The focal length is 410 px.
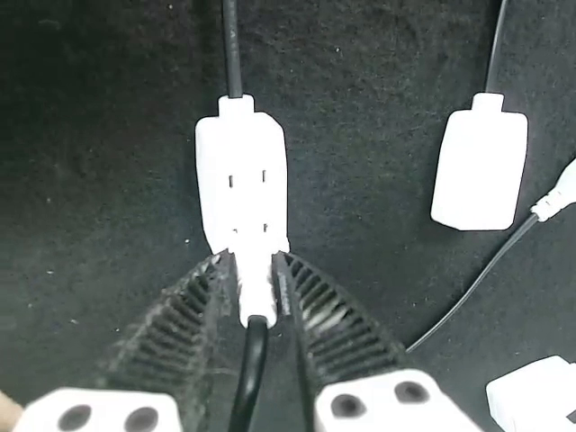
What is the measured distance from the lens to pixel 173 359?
8.8 centimetres

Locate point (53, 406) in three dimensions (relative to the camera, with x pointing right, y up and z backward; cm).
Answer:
(-4.0, -3.5, -7.2)

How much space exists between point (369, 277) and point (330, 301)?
92 mm

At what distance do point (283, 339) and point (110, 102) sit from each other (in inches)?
4.93

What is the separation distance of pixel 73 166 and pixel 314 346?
0.108 meters

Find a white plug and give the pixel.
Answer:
(256, 301)

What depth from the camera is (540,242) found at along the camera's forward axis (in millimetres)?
213

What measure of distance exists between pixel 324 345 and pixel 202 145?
84 millimetres

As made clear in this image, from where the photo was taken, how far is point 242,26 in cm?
14.4

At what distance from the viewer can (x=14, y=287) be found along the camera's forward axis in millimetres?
154

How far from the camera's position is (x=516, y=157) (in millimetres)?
171

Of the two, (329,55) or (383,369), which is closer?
(383,369)

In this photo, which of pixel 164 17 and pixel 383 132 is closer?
pixel 164 17

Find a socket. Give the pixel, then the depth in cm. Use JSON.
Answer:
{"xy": [241, 172], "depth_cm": 14.1}

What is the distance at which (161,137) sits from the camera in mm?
150

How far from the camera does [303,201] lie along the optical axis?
0.564 feet

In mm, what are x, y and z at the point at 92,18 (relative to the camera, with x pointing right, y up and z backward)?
(-62, 62, -133)

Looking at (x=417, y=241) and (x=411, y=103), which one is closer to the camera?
(x=411, y=103)

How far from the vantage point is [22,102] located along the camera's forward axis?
5.34 inches
